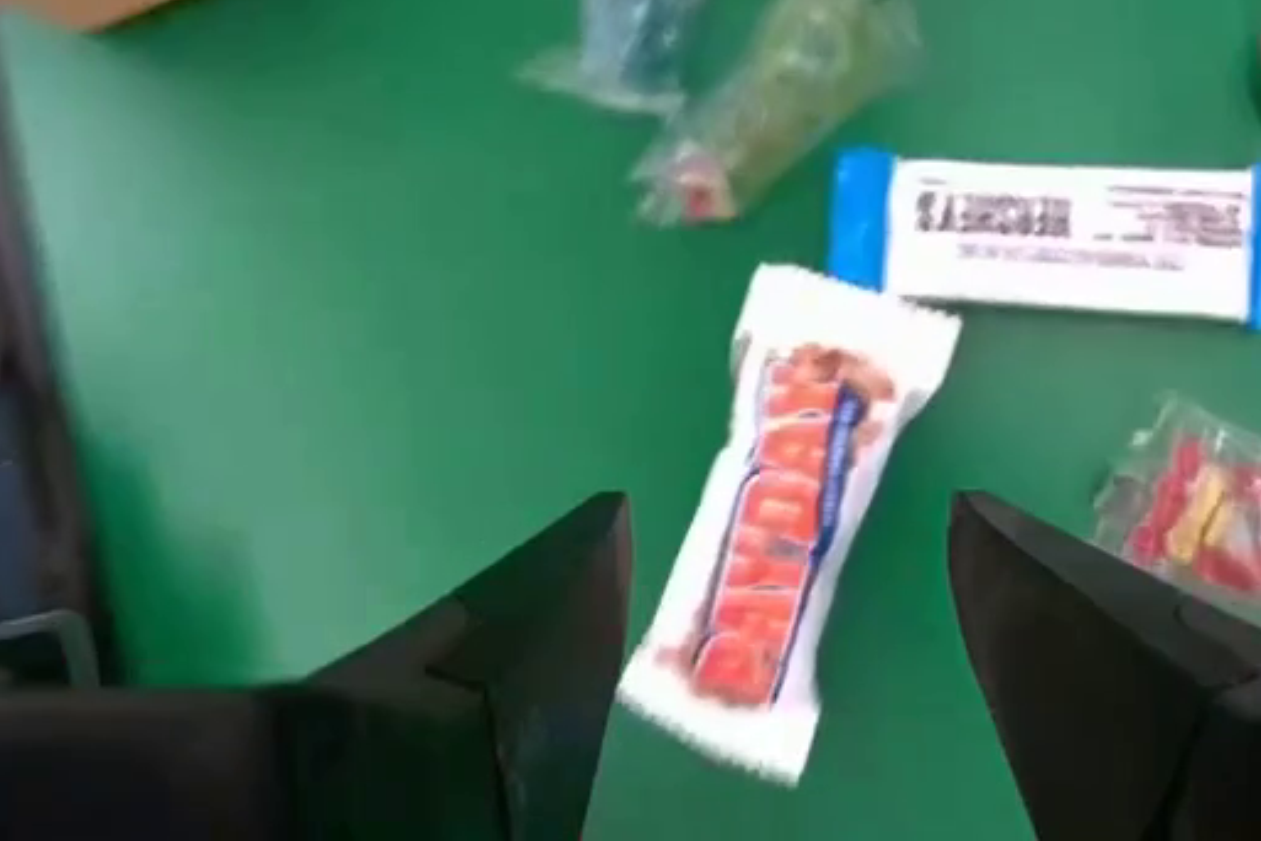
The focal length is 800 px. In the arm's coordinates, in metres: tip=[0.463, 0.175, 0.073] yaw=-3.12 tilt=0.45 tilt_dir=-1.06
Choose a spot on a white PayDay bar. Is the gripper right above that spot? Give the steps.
White PayDay bar: pixel (790, 510)
Spot straight below the gripper: (823, 500)
Gap right in the picture ≈ -0.006 m
Gap up in the picture ≈ -0.002 m
Picture right, in the arm's axes = (cos(yaw), sin(yaw)) = (cos(-3.12), sin(-3.12)) = (-1.000, -0.022)
Picture up, in the arm's axes = (-sin(yaw), cos(yaw)) = (0.022, -1.000)
Move = gap right × picture right + gap up × picture up = -0.006 × (-1.000, -0.022) + (-0.002) × (0.022, -1.000) = (0.006, 0.002) m
New position = tip + move = (0.463, 0.175) + (0.006, 0.002) = (0.469, 0.177) m
Distance to move = √(0.006² + 0.002²) = 0.006 m
Lined up (within 0.02 m)? 0.006 < 0.02, so yes
